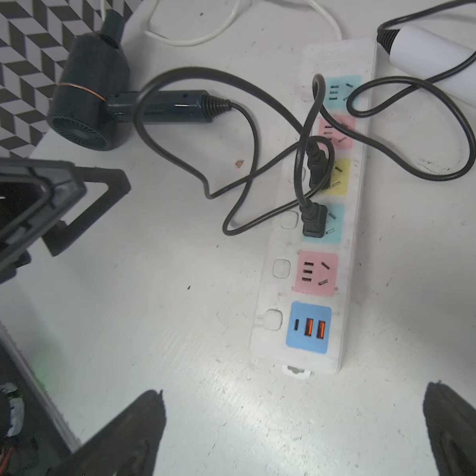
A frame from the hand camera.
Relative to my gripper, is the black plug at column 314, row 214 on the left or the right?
Right.
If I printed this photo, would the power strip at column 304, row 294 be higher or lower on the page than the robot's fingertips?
Higher.
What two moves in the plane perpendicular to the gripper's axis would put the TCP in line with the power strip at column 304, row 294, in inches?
Right by 0.9 in; down by 1.8 in.
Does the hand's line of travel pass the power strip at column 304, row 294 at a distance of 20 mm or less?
Nope.
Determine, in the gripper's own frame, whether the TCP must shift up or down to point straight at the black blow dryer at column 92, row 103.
Up.
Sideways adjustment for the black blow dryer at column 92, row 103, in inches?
Left by 8.7 in.
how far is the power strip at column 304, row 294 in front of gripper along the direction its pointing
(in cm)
Approximately 11.9 cm.
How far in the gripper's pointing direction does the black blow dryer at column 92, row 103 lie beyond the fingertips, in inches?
Approximately 11.4 in.
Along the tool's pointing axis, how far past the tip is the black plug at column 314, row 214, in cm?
Approximately 14.7 cm.
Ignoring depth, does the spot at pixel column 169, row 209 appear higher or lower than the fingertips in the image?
Higher.
